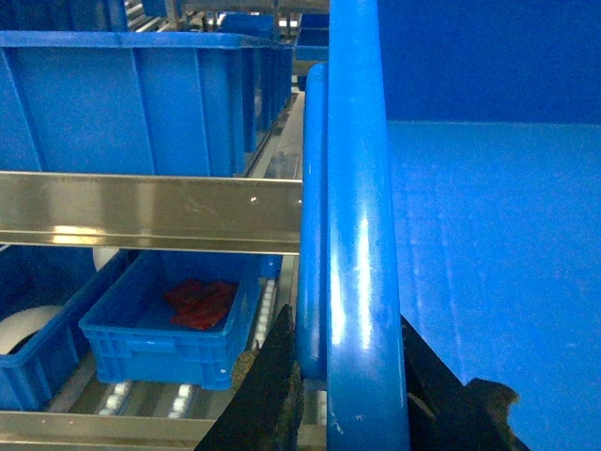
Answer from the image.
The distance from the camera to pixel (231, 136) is 43 centimetres.
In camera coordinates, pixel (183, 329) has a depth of 103 centimetres.
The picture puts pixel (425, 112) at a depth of 29 centimetres.
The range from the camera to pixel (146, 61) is 39 centimetres.
